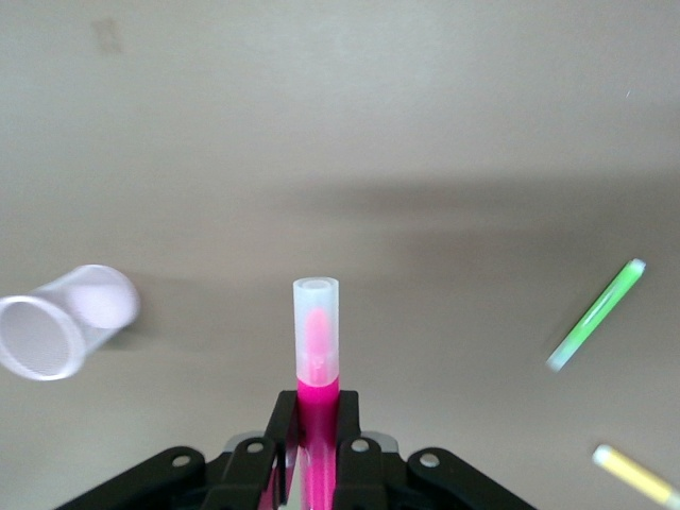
Which is farther from the spot the photo was taken from, the spot at x=107, y=202 or the pink marker @ x=317, y=373?
Answer: the spot at x=107, y=202
Tell me the distance between the camera and the spot at x=551, y=62. Use mm.
Answer: roughly 344 millimetres
Depth check: is the spot at x=661, y=390 in front of the spot at x=384, y=108 from the camera's point of view?
Answer: nope
